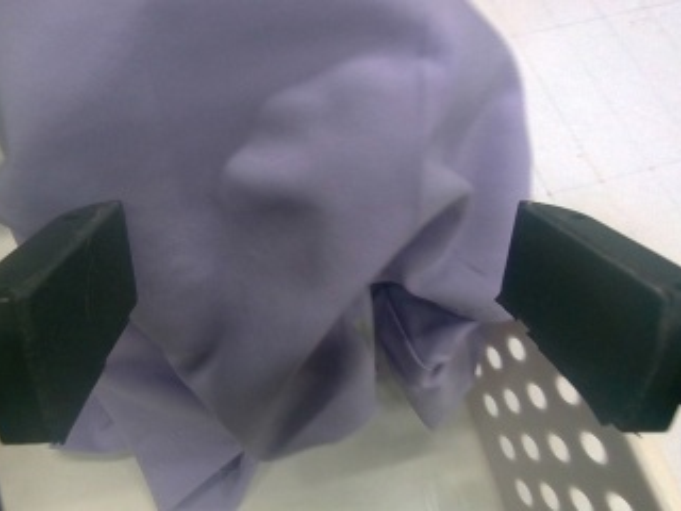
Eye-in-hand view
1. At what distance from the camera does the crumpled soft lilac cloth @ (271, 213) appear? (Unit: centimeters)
I'd say 9.2 cm.
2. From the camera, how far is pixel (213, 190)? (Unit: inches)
3.7 in from the camera.
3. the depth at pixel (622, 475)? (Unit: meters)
That's 0.120 m.
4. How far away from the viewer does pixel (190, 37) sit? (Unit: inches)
Around 2.9 in.
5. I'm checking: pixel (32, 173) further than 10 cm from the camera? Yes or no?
No
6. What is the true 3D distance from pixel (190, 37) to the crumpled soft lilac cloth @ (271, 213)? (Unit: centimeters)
About 3.5 cm apart.
